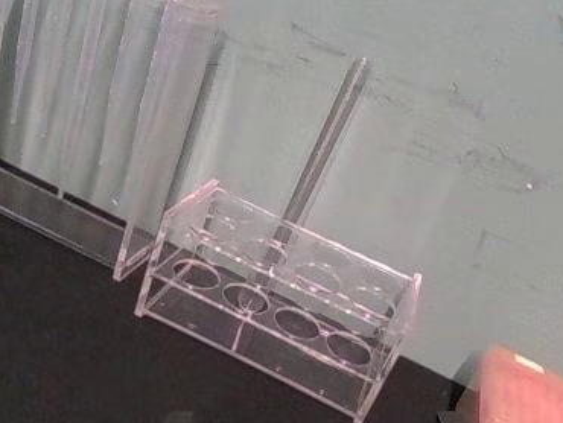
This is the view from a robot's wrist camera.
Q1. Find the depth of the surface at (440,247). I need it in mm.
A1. Its depth is about 399 millimetres.

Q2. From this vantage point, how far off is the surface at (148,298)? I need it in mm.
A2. 379 millimetres or so.

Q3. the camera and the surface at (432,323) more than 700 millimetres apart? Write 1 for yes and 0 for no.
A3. 0

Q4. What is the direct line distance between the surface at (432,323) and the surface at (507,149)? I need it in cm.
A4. approx 13.1 centimetres

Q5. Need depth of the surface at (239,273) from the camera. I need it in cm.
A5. Depth: 41.6 centimetres.

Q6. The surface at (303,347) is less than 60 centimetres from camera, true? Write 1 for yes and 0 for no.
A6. 1

